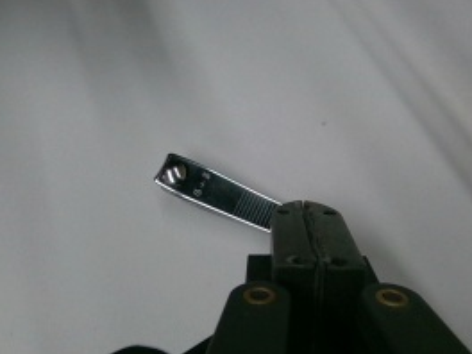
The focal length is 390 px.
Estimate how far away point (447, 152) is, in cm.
12.1
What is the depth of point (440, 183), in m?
0.118
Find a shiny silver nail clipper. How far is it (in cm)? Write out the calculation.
Pixel: (217, 195)
Endpoints: (209, 209), (224, 177)
Span in pixels = sqrt((224 - 209)^2 + (209 - 177)^2) = 35 px
True span ≈ 1.2 cm
Distance from the camera = focal length * true span / span in pixels = 390 * 1.2 / 35 = 13.4 cm
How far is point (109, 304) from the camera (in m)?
0.130
